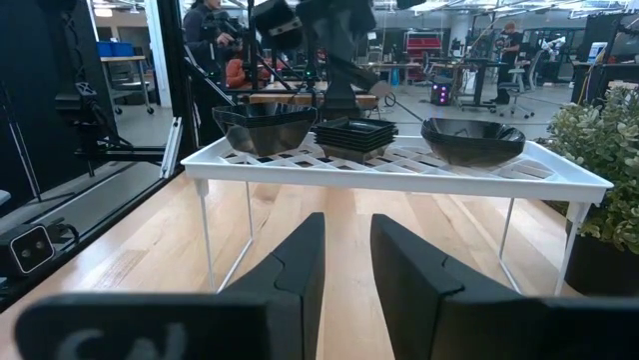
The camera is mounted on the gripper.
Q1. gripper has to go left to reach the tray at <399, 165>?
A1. no

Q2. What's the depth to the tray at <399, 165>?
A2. ~0.301 m

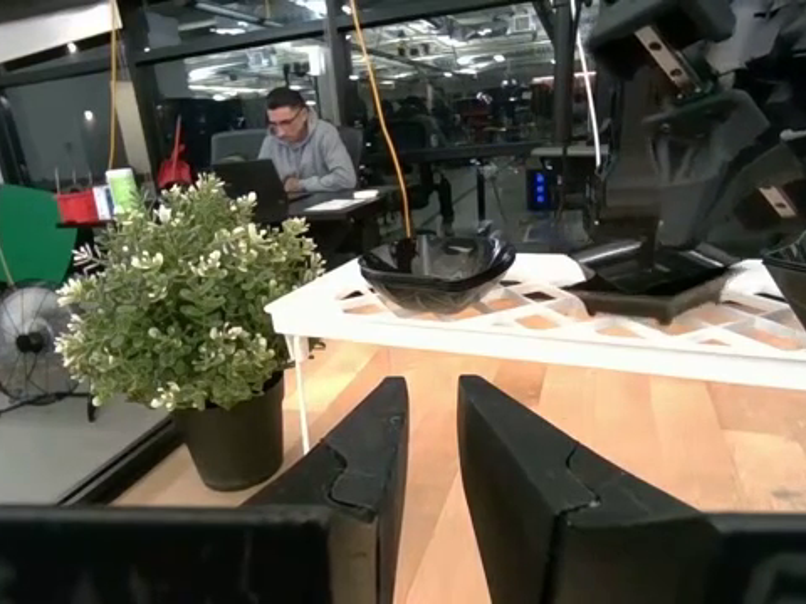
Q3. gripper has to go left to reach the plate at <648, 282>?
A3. no

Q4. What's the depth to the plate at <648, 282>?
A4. ~0.264 m

